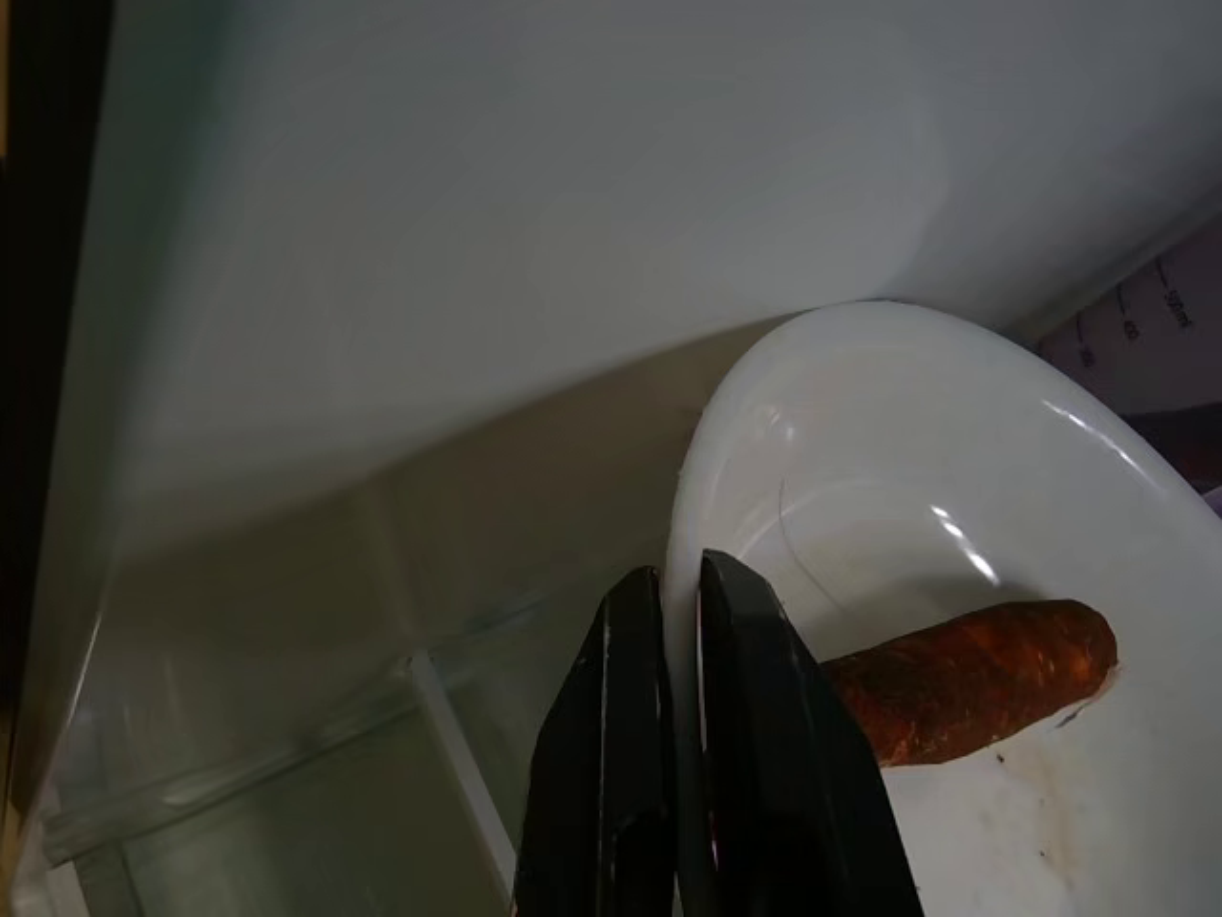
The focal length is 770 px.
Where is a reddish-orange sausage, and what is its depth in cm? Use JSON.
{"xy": [965, 677], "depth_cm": 14.3}
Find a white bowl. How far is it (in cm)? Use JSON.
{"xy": [917, 497], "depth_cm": 18.5}
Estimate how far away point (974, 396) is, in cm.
17.6
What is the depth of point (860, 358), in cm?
14.8
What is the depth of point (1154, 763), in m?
0.17
